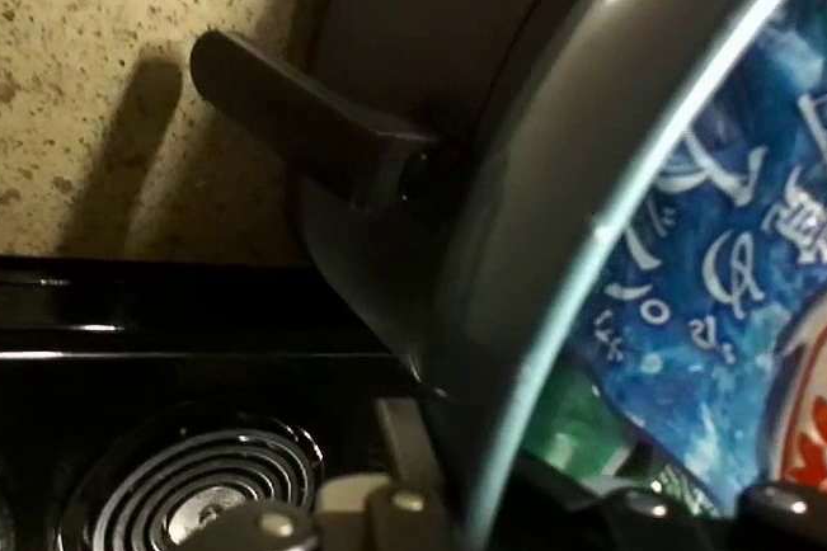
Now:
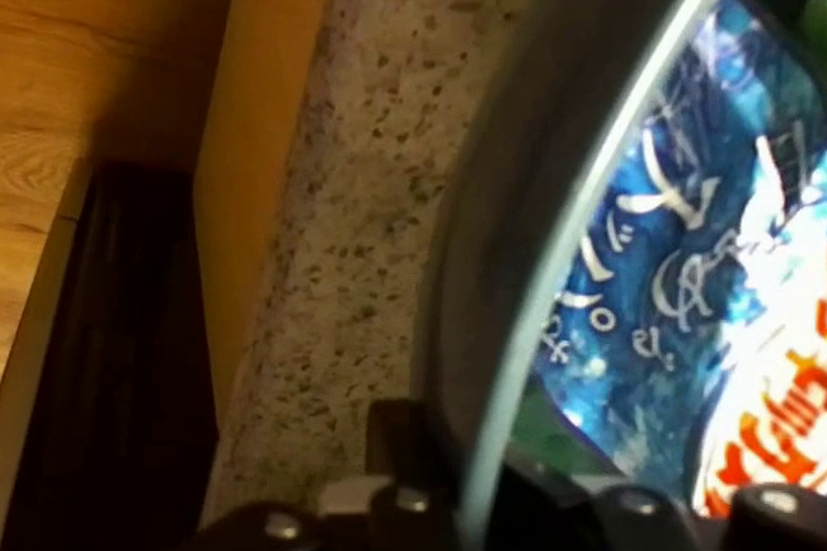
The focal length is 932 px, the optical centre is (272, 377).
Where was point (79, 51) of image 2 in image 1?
out of view
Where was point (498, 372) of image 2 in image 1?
moved
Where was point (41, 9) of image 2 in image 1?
out of view
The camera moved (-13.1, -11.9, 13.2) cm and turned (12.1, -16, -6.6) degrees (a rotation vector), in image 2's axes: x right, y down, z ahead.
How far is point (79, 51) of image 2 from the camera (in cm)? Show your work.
Match in image 1: out of view, so can't triangulate
Depth by eye: about 107.5 cm
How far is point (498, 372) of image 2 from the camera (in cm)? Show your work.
Match in image 1: it moved, so can't triangulate
Depth by eye: about 12.7 cm
